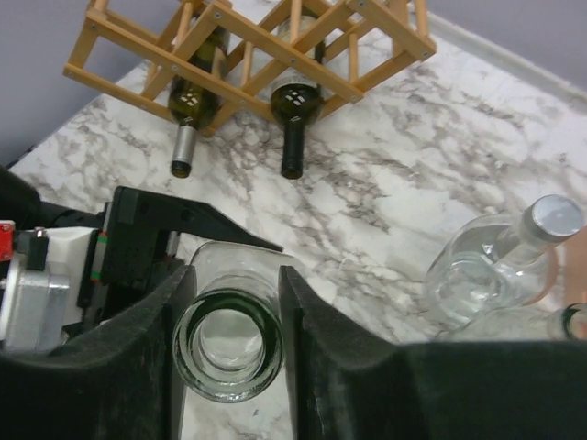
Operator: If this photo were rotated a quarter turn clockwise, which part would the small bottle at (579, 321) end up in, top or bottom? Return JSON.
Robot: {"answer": "bottom"}
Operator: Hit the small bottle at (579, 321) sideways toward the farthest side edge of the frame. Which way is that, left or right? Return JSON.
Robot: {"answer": "left"}
